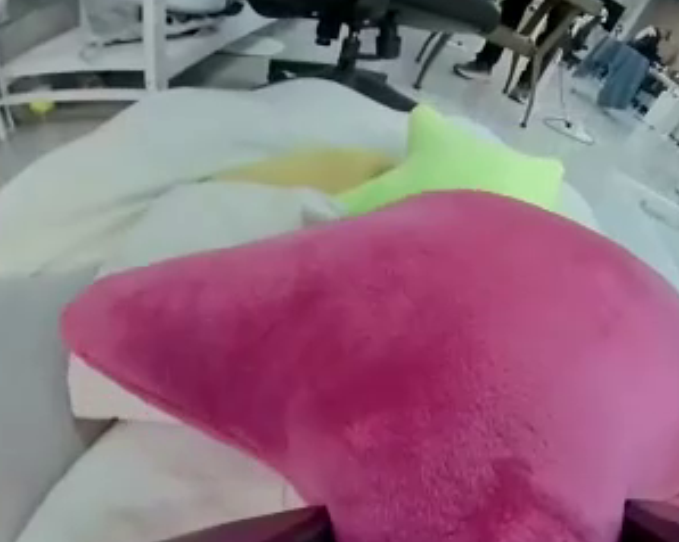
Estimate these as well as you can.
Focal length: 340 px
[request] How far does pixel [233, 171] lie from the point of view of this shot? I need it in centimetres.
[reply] 49.3 centimetres
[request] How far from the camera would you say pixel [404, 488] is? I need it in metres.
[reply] 0.061 metres
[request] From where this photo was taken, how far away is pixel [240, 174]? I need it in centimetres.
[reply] 49.2 centimetres
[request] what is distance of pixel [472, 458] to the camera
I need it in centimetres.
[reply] 5.8 centimetres
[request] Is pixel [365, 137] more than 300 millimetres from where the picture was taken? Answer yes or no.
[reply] yes
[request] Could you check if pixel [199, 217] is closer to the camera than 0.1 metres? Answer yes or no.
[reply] no
